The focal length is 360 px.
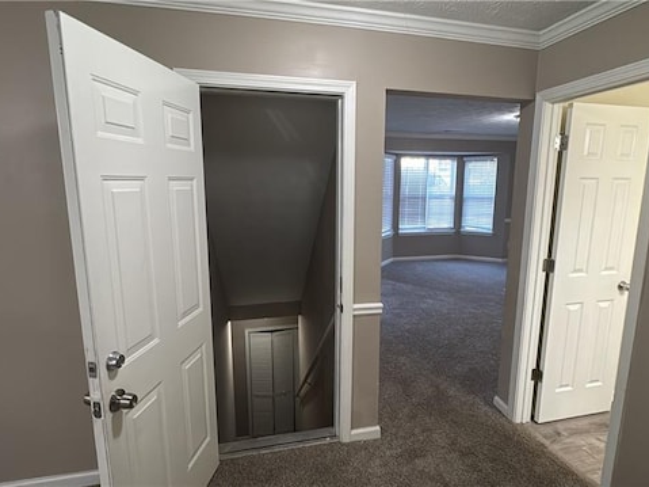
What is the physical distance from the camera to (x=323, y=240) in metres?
3.49

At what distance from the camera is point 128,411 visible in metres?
1.28

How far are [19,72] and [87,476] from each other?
193cm

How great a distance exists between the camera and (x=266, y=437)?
2316 millimetres

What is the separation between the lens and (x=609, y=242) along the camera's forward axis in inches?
86.0

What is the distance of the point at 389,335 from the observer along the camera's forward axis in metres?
3.78

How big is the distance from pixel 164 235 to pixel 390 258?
240 inches

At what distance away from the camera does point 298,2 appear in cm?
167

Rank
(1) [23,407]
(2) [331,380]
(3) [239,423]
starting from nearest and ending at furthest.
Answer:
(1) [23,407] → (2) [331,380] → (3) [239,423]

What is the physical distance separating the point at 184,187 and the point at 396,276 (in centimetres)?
501

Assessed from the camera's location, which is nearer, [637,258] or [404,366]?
[637,258]

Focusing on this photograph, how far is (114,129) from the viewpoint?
1.18m

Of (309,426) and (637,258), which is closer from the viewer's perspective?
(637,258)

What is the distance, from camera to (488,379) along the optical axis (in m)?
2.90

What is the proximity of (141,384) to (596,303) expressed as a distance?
257 cm

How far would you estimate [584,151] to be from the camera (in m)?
2.04

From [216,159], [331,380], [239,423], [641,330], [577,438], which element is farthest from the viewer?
[239,423]

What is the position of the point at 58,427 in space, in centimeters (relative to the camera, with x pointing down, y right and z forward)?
(91, -130, 184)

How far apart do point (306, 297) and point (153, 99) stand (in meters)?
3.13

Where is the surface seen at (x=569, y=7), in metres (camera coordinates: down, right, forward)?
(-1.10, 1.15, 1.65)

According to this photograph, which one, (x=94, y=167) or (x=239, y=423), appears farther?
(x=239, y=423)

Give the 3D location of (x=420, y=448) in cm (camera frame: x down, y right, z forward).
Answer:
(122, 58, 214)

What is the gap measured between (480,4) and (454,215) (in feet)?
20.1
